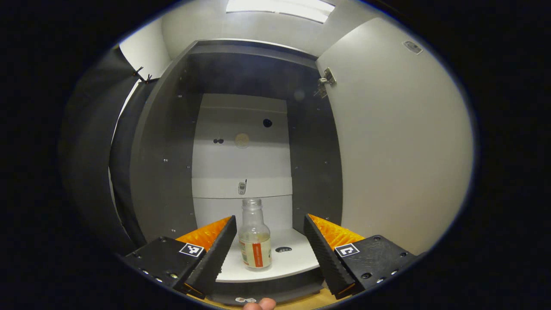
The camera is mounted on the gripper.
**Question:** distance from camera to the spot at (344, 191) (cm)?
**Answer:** Its depth is about 23.5 cm.

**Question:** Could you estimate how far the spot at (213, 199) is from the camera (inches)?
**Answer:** Close to 15.9 in.

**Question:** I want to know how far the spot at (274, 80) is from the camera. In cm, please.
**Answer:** Around 39.4 cm.

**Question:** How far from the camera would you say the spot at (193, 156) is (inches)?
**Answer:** Somewhere near 16.0 in.

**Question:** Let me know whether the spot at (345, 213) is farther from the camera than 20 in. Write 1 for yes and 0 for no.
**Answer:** 0

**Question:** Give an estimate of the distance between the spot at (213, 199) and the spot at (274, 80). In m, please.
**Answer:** 0.492 m or so.

